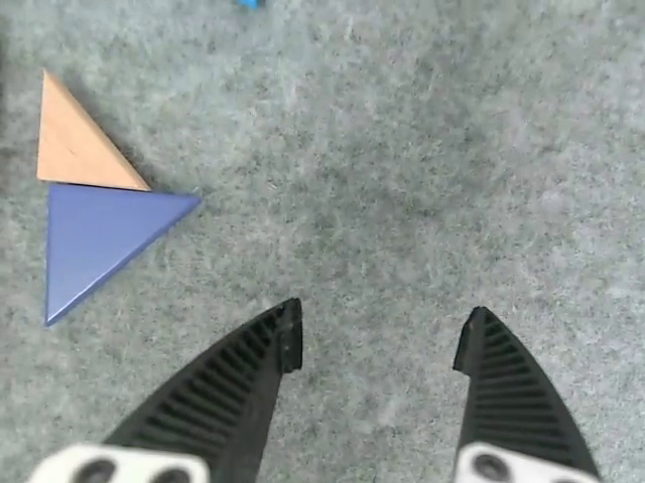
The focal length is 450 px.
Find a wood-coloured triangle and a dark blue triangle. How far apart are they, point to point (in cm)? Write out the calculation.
Wood-coloured triangle: pixel (76, 140), depth ≈ 14.6 cm
Dark blue triangle: pixel (97, 236), depth ≈ 15.1 cm
Gap across the image ≈ 3.1 cm
Depth gap = 15.1 - 14.6 = 0.5 cm
Distance = sqrt(gap across the image^2 + depth gap^2) = sqrt(3.1^2 + 0.5^2) = 3.1 cm
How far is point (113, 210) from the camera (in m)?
0.150
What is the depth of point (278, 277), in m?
0.168
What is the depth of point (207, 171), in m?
0.161
